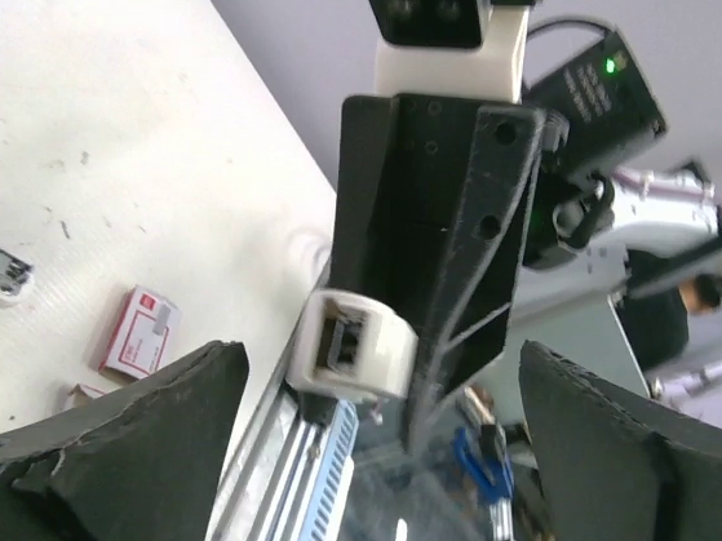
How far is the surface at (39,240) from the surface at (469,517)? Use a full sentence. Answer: The vector from the surface at (39,240) to the surface at (469,517) has a length of 65.1 cm.
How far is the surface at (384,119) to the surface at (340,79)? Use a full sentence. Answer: A string stretched from the surface at (384,119) to the surface at (340,79) would measure 56.4 cm.
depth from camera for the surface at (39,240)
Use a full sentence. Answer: The camera sees the surface at (39,240) at a depth of 32.1 cm.
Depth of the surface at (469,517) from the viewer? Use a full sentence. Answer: Along the camera's viewing axis, the surface at (469,517) is 71.3 cm out.
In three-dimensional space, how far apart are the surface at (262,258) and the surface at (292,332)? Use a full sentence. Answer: The distance of the surface at (262,258) from the surface at (292,332) is about 8.2 cm.
